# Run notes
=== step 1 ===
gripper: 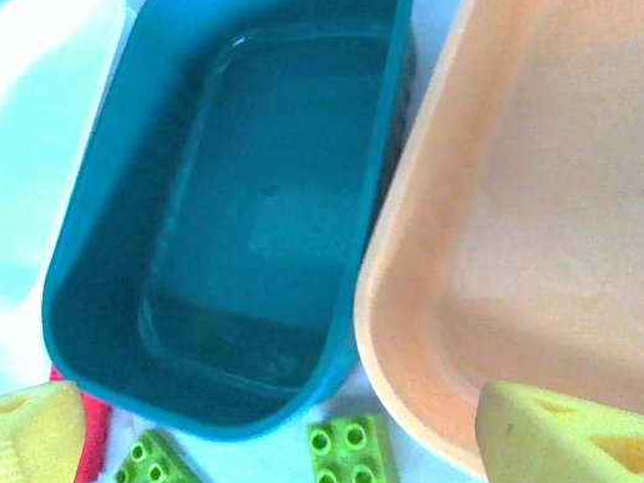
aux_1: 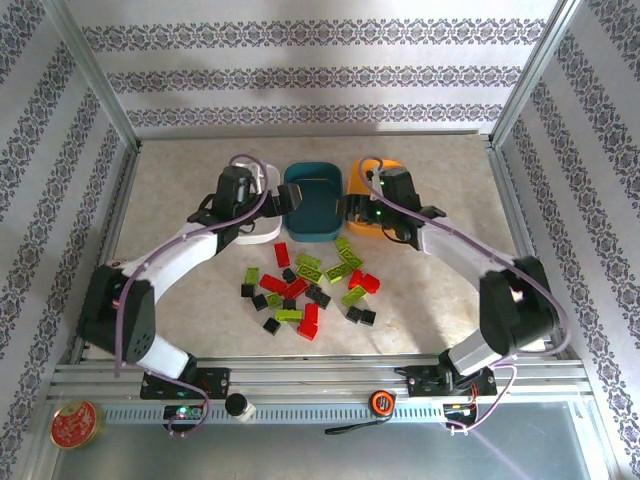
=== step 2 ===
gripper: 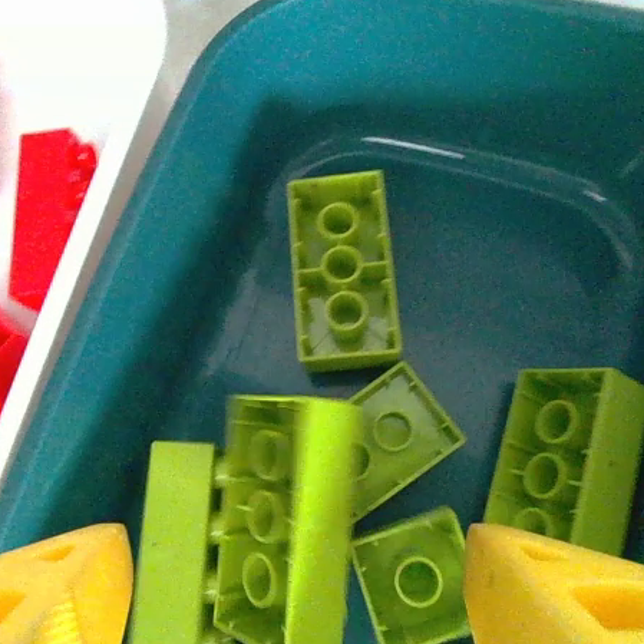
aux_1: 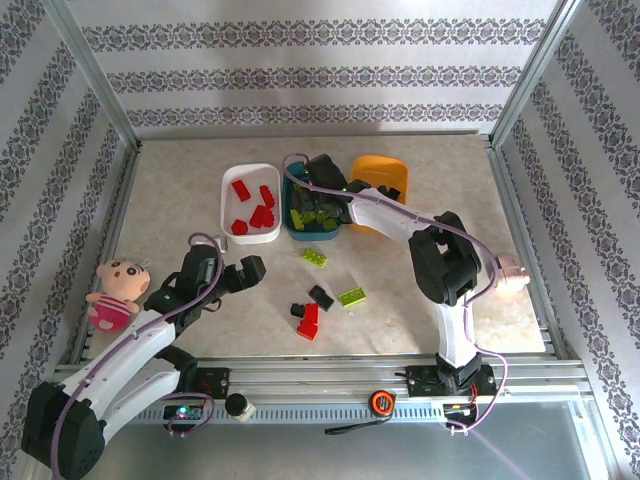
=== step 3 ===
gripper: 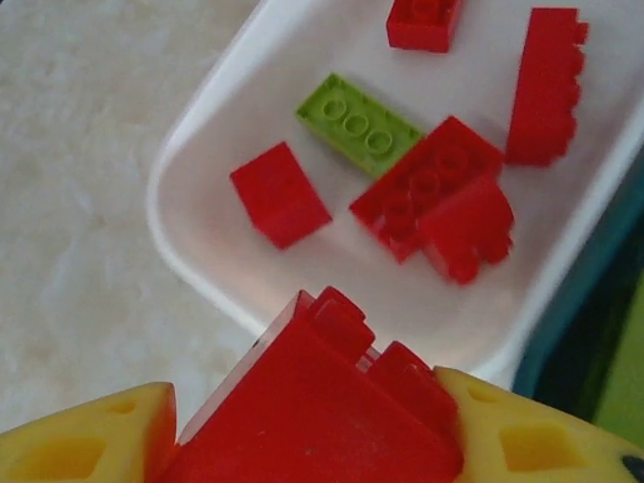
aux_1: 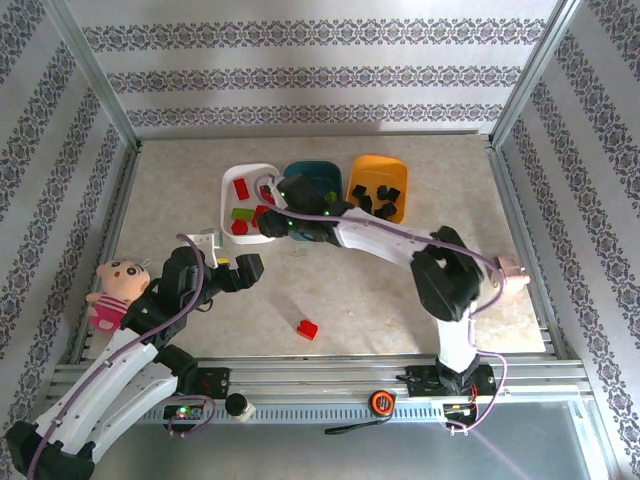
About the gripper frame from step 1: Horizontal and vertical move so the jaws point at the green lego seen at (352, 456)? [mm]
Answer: right by 31 and down by 106
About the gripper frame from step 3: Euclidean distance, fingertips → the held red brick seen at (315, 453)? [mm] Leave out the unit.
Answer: 26
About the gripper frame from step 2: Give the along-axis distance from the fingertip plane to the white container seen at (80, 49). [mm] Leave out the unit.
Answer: 185
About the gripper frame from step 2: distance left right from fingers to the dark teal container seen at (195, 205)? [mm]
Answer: left by 31
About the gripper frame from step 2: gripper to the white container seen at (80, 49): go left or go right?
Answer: left
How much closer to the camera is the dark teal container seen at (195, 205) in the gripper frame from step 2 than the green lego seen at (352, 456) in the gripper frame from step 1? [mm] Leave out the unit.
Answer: 31
